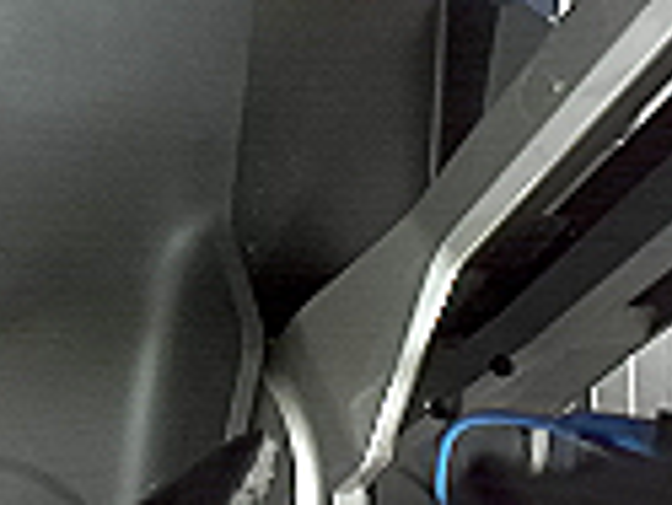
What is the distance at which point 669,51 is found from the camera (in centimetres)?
13.9

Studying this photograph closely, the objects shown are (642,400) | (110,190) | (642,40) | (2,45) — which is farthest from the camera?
(642,400)

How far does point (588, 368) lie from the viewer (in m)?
0.23

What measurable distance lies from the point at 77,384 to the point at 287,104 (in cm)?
19.5

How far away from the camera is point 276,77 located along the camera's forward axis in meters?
0.29

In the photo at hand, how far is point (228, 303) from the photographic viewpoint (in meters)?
0.23

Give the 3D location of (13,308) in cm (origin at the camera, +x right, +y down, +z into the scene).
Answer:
(-13.5, 2.4, 19.6)

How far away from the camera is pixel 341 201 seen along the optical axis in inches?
13.05

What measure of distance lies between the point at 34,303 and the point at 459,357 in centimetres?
17.6

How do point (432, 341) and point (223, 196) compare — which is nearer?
point (432, 341)

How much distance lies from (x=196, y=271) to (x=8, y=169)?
8.8 centimetres

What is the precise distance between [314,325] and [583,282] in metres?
0.11

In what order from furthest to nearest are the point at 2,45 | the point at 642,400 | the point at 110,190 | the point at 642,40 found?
the point at 642,400 > the point at 110,190 > the point at 2,45 > the point at 642,40

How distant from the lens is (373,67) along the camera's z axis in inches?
13.37

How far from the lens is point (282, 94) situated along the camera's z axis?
298 millimetres

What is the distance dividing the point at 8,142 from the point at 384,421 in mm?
184

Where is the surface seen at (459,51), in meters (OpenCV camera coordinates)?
(0.093, -0.151, 0.369)

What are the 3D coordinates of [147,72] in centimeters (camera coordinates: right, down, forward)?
(-8.4, -8.1, 21.6)

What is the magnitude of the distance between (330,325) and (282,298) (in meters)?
0.10

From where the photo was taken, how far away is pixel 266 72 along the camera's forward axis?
0.29 meters

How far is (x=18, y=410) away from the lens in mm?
201

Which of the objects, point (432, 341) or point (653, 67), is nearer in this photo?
point (653, 67)

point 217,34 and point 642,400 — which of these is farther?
point 642,400
